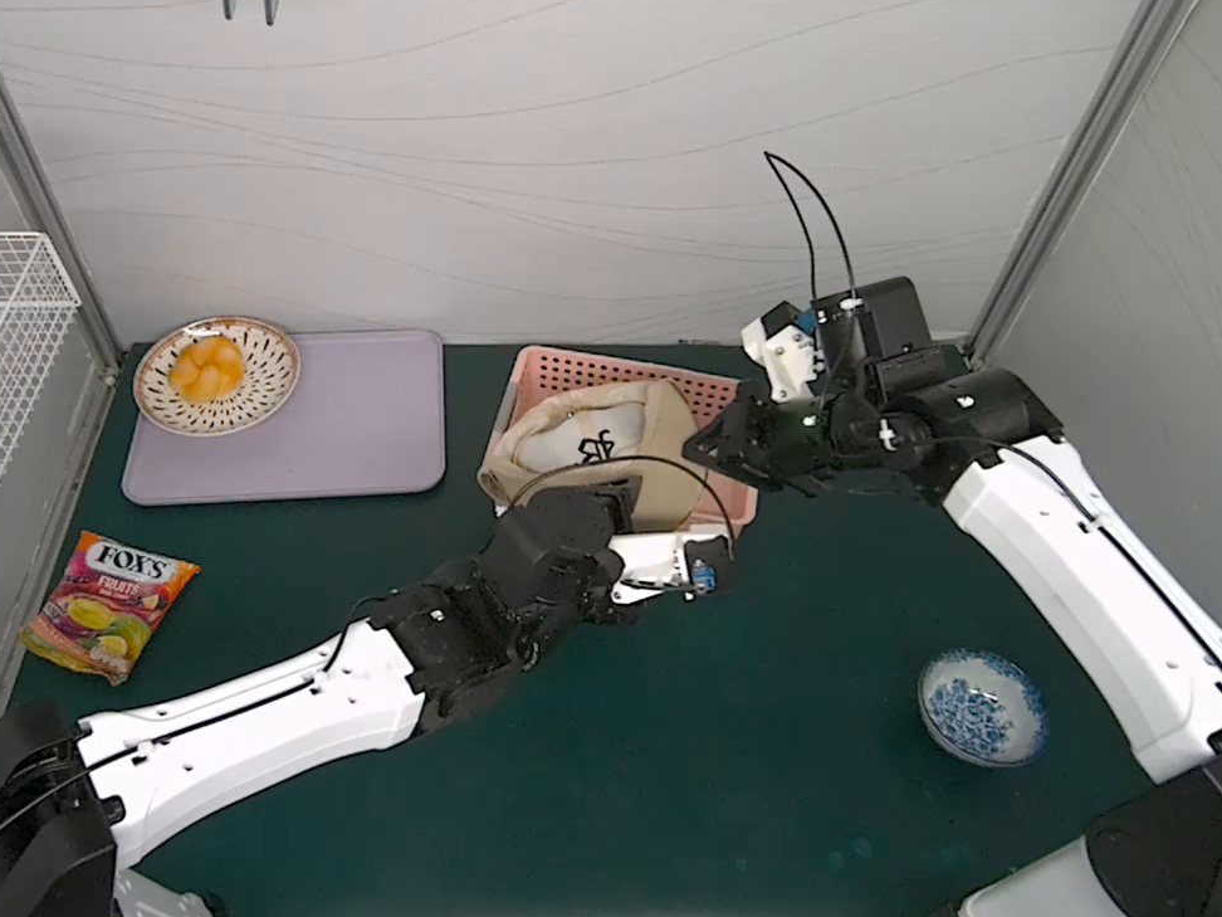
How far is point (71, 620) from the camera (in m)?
0.94
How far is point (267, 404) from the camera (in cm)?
114.8
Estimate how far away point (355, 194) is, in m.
1.08
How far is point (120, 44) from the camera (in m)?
0.94
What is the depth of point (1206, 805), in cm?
41.7
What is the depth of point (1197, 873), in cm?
43.3
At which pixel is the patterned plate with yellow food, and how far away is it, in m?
(203, 376), 1.155 m
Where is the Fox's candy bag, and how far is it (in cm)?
(112, 591), 98.2 cm
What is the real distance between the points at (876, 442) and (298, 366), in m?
0.78
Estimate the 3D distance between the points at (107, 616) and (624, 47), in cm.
79.3
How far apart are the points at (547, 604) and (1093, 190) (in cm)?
88.2
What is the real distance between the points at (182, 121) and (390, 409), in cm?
40.3
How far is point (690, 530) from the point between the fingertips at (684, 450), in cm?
13.5
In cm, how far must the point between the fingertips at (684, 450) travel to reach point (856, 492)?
15.7
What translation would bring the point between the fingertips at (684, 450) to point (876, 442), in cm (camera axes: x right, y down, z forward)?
8.1, -1.0, -20.9
